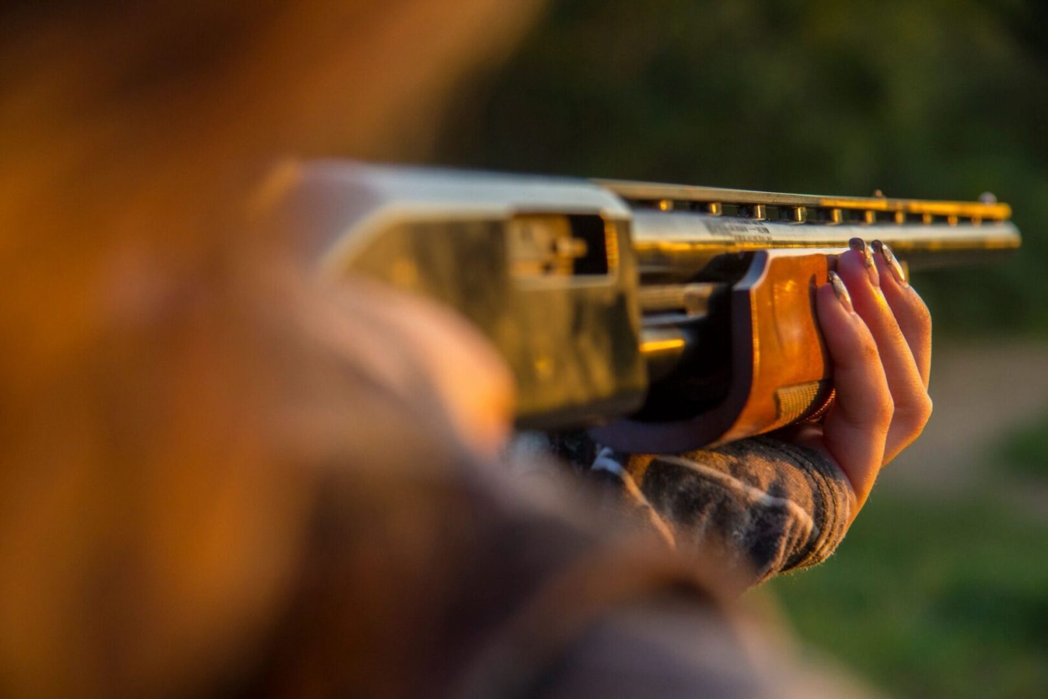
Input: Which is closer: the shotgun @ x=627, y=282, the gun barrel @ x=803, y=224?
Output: The shotgun
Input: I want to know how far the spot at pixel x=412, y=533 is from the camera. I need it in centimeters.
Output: 48.8 centimeters
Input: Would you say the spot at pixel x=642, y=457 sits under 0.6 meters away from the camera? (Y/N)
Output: N
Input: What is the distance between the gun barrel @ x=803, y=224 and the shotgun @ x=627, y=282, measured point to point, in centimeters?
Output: 21.4 centimeters
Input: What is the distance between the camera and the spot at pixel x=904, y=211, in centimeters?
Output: 99.7 centimeters
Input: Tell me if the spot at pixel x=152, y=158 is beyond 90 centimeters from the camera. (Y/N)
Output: N
